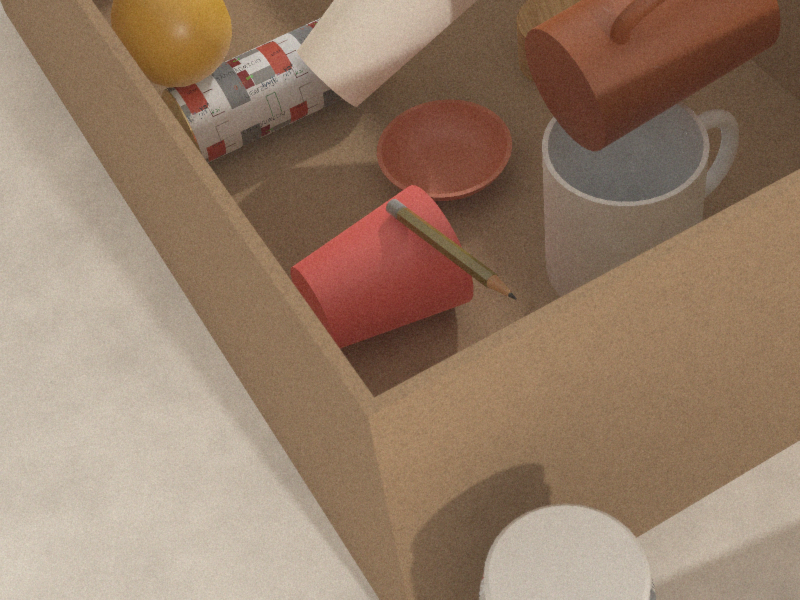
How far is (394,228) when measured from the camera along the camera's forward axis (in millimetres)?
766

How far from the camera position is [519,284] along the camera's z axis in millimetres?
823

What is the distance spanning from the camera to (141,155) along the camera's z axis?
0.733 m

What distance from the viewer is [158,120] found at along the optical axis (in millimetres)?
629

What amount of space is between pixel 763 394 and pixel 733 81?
0.973 ft

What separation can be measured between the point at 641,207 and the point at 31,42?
46.4cm

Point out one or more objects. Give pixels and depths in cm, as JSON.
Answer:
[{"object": "pencil", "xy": [447, 247], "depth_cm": 73.1}, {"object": "bowl", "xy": [445, 148], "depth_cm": 89.2}]

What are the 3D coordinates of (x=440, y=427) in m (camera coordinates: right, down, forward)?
(0.016, 0.049, 0.546)

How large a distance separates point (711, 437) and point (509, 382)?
17.4 centimetres

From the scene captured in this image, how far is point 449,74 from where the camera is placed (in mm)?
939

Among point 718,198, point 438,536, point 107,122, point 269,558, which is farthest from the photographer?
point 718,198

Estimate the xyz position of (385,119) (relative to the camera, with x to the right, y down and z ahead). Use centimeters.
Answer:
(-0.9, -11.8, 91.9)

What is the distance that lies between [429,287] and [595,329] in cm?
22.0

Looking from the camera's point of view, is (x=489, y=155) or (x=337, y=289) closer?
(x=337, y=289)

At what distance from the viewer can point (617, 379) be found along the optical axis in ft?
1.950

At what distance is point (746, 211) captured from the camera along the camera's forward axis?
1.828 feet

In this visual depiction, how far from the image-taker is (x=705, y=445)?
68.6cm
